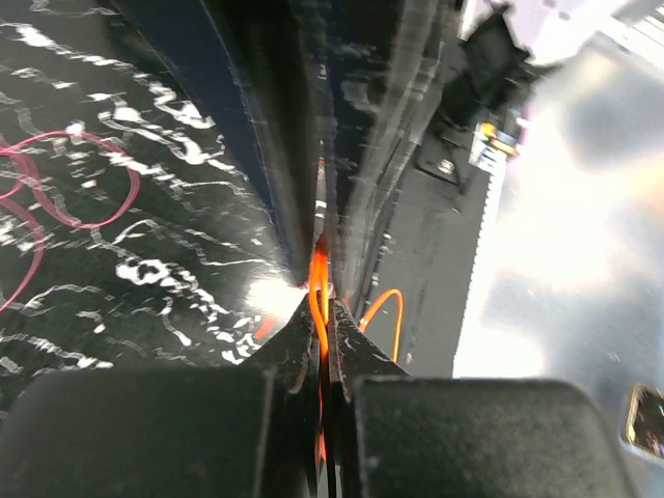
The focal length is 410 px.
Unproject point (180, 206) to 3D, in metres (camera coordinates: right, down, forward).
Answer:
(-0.153, -0.046, 0.401)

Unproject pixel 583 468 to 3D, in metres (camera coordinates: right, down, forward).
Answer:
(0.020, 0.017, 0.031)

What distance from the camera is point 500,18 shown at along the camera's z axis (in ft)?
1.21

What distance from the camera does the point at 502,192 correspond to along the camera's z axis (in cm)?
51.9

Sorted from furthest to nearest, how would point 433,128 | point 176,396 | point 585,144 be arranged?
point 585,144, point 433,128, point 176,396

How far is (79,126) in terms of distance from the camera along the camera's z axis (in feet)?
1.27

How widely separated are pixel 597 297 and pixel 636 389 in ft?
0.39

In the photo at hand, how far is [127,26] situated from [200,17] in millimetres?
439

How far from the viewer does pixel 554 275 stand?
1.704 ft

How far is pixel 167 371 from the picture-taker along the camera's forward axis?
0.04 meters

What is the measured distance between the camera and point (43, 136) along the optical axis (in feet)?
1.23

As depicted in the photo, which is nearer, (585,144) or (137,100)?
(137,100)

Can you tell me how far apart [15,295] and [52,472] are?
0.41 m

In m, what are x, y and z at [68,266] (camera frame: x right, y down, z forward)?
(-0.240, 0.012, 0.364)

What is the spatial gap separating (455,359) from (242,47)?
0.44m

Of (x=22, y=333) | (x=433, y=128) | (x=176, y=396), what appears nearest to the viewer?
(x=176, y=396)

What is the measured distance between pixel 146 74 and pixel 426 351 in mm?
418

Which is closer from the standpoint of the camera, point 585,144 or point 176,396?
point 176,396

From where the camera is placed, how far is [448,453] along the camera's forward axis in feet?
0.10

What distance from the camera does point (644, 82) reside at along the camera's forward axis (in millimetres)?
638

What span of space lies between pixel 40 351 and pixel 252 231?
0.21m

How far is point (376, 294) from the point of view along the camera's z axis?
0.44 metres

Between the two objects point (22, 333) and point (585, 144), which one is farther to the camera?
point (585, 144)
